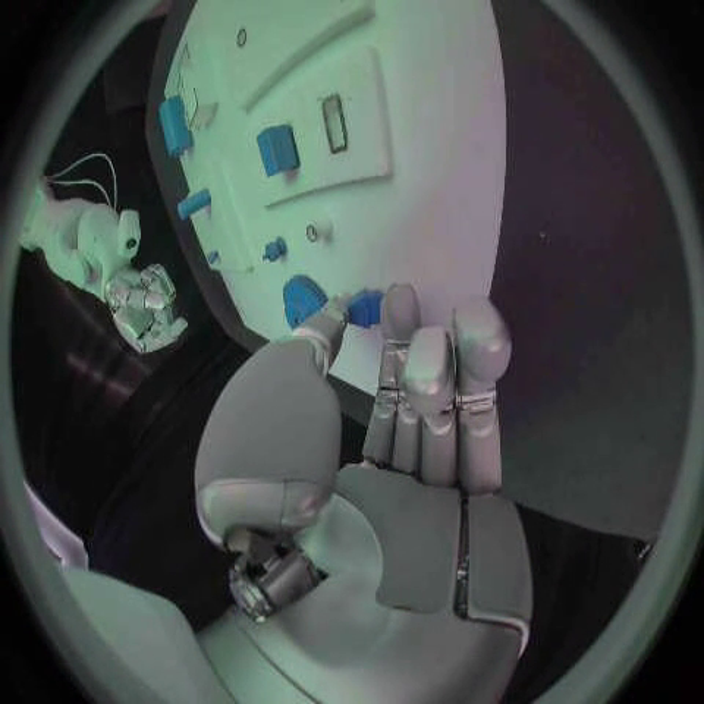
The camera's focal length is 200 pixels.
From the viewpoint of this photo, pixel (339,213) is 11.5 cm away.
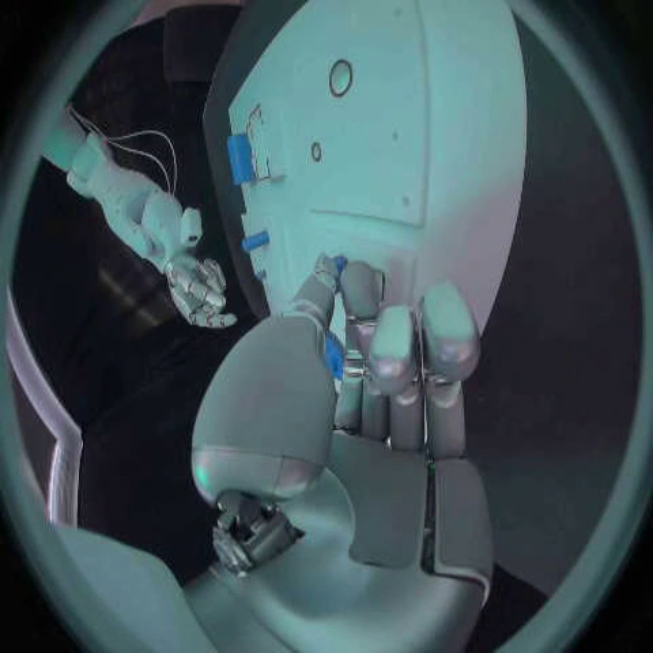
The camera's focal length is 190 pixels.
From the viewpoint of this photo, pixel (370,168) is 10.1 cm away.
